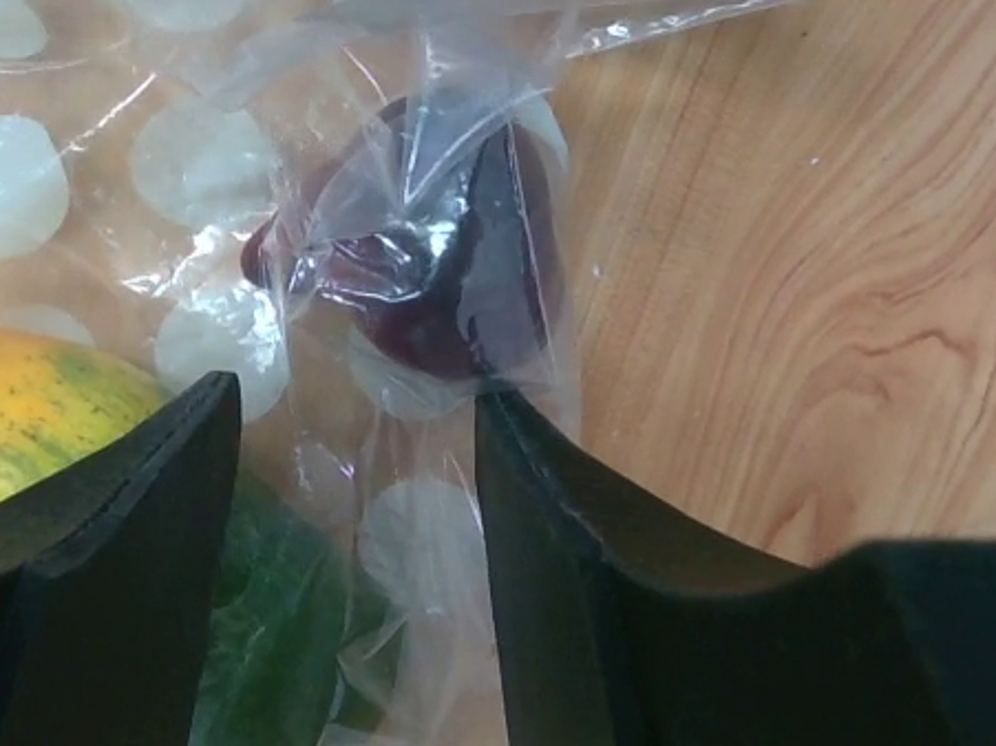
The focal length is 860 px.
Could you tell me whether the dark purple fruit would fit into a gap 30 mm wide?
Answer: Nope
